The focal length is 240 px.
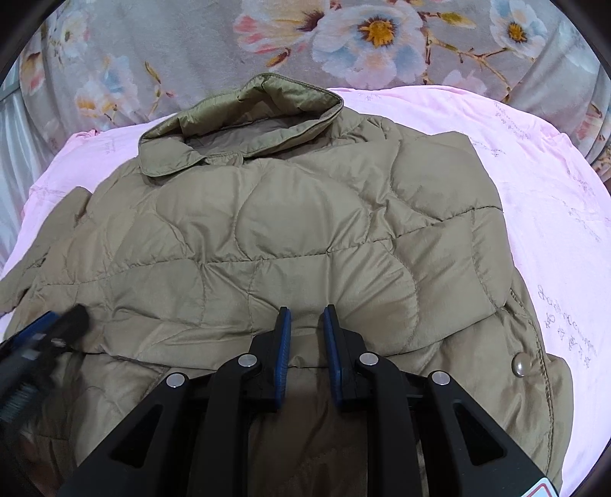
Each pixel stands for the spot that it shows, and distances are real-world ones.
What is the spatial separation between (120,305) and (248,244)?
0.095 metres

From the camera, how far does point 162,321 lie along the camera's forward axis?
0.359ft

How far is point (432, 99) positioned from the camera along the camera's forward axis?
1.060ft

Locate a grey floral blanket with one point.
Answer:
(344, 38)

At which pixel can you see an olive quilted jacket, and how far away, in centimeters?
(290, 237), 13.0 centimeters

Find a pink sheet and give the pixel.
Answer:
(554, 229)

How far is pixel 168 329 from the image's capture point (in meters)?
0.106

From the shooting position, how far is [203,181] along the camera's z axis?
15.7cm

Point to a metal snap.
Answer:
(521, 368)

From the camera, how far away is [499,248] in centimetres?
10.4

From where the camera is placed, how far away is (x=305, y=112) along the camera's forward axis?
0.218m

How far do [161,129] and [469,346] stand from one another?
37.5 centimetres

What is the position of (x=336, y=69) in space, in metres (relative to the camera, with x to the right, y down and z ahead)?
(0.056, -0.356, 0.346)

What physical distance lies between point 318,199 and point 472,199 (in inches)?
4.01

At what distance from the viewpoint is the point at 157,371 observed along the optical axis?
95mm

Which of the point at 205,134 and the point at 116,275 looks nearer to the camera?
the point at 116,275

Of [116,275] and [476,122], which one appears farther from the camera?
[476,122]

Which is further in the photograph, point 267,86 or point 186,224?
point 267,86

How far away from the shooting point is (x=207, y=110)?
228 millimetres

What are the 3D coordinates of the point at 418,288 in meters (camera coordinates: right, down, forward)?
(0.053, 0.016, 0.104)

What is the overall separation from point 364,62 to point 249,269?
0.442 metres
